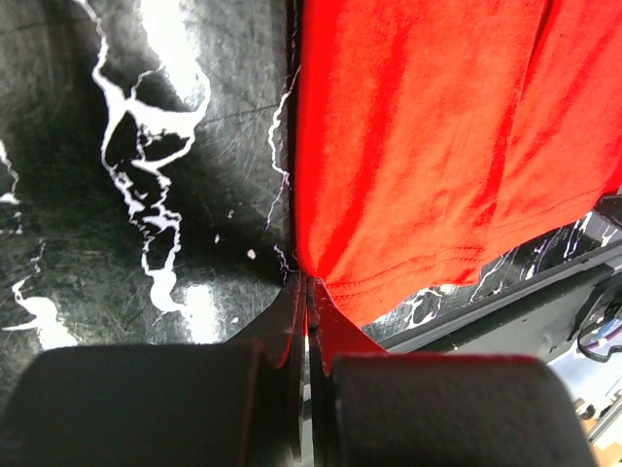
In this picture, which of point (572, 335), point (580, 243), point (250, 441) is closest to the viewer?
point (250, 441)

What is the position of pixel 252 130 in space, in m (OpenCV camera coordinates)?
(-0.017, -0.031, 0.109)

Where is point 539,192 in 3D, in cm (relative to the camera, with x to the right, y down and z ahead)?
(12.4, -2.4, 20.5)

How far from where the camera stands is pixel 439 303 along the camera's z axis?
0.730 ft

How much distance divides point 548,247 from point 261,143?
23.4 centimetres

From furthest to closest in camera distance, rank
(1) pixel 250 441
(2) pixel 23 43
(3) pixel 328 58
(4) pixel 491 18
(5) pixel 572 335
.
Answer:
1. (5) pixel 572 335
2. (4) pixel 491 18
3. (3) pixel 328 58
4. (2) pixel 23 43
5. (1) pixel 250 441

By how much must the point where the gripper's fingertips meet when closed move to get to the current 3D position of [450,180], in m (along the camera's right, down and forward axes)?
(0.061, -0.044, 0.013)

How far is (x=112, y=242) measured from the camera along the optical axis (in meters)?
0.106

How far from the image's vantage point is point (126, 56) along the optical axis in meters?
0.085

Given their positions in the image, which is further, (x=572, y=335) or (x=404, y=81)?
(x=572, y=335)

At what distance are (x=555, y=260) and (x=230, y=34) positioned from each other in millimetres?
281

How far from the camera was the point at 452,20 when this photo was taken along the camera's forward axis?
0.404ft

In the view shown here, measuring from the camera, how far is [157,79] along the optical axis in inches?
3.56

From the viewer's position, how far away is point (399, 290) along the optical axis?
7.13 inches

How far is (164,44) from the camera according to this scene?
87mm

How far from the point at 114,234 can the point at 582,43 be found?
0.199 metres

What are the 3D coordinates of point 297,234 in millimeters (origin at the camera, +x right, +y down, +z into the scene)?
(-5, -1, 138)

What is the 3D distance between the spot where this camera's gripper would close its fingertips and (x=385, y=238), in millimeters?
39

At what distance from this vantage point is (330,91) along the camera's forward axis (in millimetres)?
113

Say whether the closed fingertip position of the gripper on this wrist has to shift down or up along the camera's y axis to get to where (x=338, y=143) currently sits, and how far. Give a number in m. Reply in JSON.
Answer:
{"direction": "up", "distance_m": 0.050}

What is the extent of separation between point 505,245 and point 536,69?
98mm

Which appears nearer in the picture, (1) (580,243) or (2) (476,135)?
(2) (476,135)

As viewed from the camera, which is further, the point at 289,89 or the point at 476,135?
the point at 476,135

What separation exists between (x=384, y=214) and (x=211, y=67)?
0.085 m

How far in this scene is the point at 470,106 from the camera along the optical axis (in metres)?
0.147

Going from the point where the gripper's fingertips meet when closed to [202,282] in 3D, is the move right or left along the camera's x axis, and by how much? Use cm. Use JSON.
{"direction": "left", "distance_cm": 3.5}

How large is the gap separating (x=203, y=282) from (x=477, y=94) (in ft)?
0.407
